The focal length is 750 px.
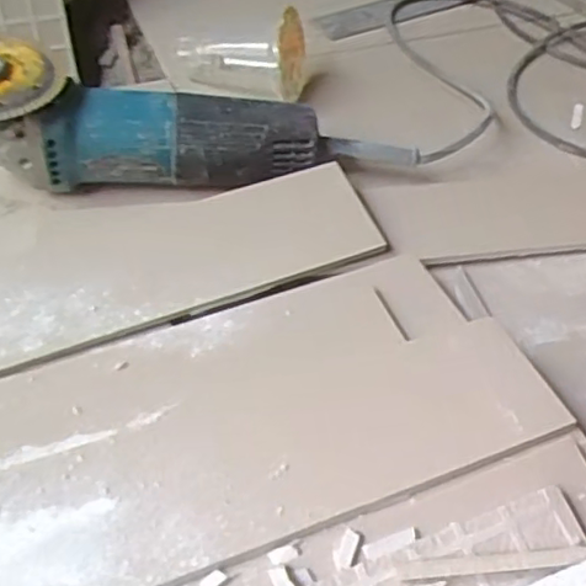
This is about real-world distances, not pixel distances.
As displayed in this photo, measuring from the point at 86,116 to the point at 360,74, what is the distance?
27.5 cm

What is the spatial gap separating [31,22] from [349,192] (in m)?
0.318

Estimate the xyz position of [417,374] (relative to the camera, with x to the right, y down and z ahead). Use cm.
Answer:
(6.7, 4.4, 40.6)

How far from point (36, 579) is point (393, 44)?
54.6 cm

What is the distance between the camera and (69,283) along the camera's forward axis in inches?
17.56

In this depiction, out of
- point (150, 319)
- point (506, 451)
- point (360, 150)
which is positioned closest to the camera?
point (506, 451)

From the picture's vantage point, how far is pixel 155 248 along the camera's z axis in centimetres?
46.4

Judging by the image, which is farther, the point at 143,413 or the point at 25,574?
the point at 143,413

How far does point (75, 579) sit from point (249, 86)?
1.380 feet

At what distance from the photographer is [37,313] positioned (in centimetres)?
43.4

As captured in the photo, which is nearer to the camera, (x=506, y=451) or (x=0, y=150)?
(x=506, y=451)

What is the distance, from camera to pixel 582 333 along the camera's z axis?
487 mm

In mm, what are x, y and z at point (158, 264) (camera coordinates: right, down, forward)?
(-82, -18, 458)

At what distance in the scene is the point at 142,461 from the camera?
356 mm

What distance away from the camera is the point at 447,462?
1.212 feet

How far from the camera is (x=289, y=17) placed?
0.588 metres

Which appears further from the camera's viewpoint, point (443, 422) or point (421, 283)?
point (421, 283)

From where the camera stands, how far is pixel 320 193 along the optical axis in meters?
0.507

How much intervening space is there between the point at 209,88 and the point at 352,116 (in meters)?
0.122

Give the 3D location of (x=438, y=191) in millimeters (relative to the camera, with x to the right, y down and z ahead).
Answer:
(107, -74, 553)

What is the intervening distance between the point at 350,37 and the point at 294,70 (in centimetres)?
11.0

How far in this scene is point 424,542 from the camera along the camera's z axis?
33.4 cm

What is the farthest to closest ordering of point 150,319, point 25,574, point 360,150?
point 360,150 → point 150,319 → point 25,574
